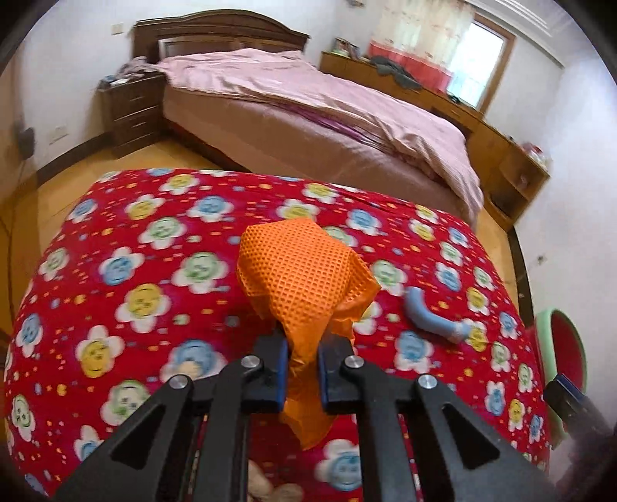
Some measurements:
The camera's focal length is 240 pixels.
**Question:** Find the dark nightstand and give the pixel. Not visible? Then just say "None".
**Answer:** (130,112)

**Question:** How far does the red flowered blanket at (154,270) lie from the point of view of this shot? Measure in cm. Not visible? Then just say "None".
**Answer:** 15.8 centimeters

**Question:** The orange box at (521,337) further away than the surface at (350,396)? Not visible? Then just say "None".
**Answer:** None

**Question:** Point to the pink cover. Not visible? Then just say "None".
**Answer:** (308,115)

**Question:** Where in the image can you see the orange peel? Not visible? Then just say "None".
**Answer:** None

